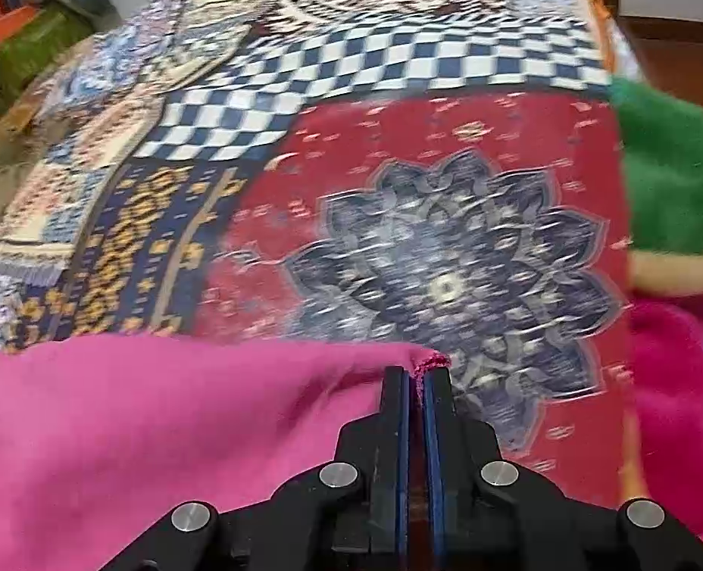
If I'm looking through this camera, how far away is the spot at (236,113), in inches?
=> Approx. 10.2 inches
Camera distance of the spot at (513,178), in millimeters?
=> Approx. 186 millimeters
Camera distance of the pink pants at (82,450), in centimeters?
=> Approx. 12.1 centimeters
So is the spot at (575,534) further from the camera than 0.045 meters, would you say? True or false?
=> True
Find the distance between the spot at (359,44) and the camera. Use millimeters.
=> Approx. 270 millimeters
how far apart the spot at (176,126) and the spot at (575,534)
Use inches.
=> Approx. 11.1 inches
